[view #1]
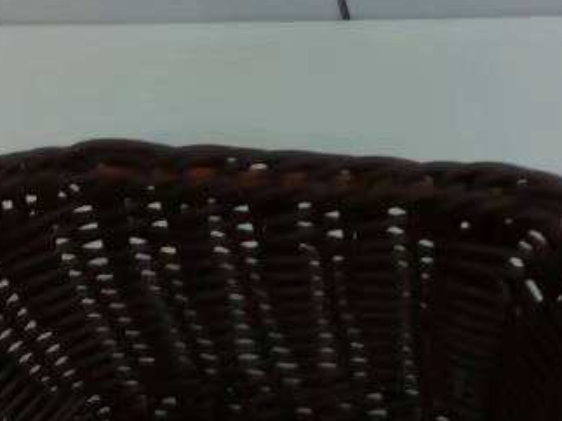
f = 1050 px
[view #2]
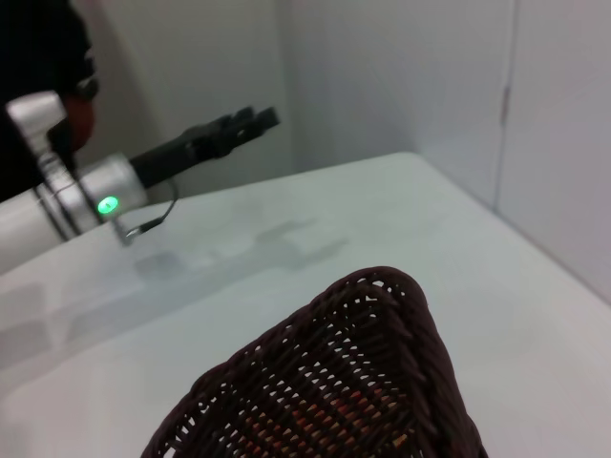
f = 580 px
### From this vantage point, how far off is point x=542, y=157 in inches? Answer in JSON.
{"value_in": 24.7}

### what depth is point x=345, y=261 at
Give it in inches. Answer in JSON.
{"value_in": 27.0}

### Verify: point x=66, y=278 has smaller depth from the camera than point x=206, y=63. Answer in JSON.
{"value": true}

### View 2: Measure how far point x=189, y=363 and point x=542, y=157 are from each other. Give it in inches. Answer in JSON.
{"value_in": 16.8}

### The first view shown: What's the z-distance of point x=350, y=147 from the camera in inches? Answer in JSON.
{"value_in": 16.5}

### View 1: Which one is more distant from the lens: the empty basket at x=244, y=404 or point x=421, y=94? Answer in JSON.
{"value": "point x=421, y=94"}

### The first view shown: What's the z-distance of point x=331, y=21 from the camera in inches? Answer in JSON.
{"value_in": 18.4}

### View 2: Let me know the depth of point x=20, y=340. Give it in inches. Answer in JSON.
{"value_in": 23.9}

